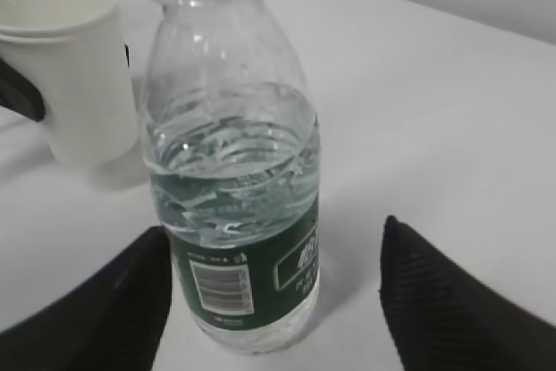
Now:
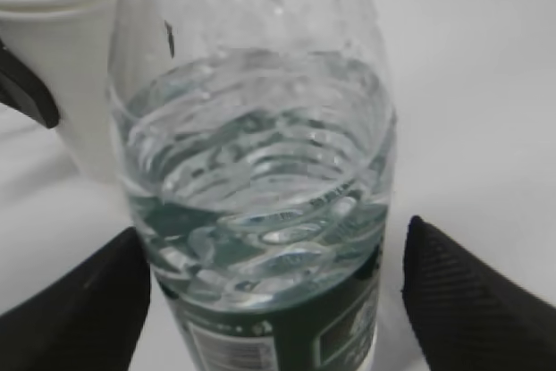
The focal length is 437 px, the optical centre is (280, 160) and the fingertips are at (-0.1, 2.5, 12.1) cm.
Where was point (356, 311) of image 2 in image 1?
[301, 250]
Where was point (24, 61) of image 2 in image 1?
[21, 71]
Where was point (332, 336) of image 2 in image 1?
[285, 267]
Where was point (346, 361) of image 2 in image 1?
[296, 288]
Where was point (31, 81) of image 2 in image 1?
[27, 86]
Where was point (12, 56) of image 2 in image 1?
[10, 68]
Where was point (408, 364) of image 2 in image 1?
[343, 297]
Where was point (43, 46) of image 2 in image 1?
[39, 62]
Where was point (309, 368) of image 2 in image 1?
[272, 290]
